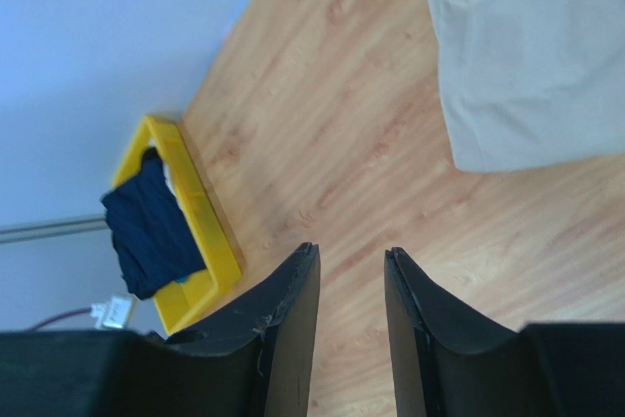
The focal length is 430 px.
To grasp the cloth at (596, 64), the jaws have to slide right.
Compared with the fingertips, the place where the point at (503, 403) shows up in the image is lower.
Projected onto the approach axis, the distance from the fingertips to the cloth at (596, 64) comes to 9 in.
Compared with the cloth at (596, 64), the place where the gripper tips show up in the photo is lower.
